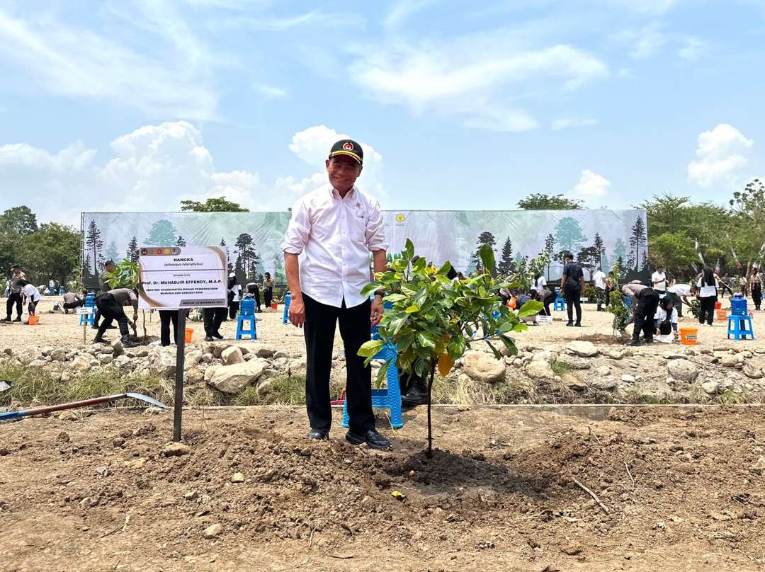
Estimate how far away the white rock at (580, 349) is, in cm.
669.9
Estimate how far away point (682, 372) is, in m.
5.988
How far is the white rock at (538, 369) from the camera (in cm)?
589.8
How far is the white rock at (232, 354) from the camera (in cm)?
634.0
